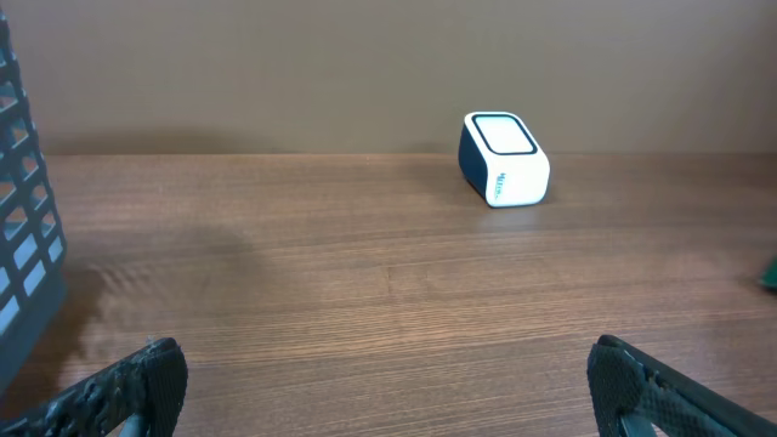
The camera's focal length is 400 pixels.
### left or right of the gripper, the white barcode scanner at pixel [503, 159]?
right

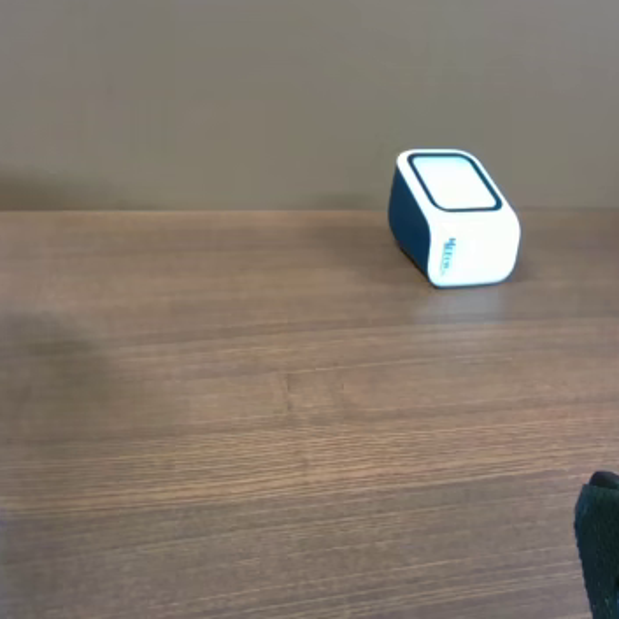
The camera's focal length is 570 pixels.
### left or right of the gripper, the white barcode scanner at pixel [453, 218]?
right

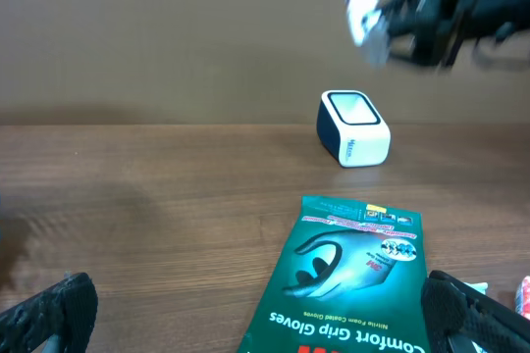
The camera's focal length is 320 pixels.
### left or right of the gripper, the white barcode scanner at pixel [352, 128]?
right

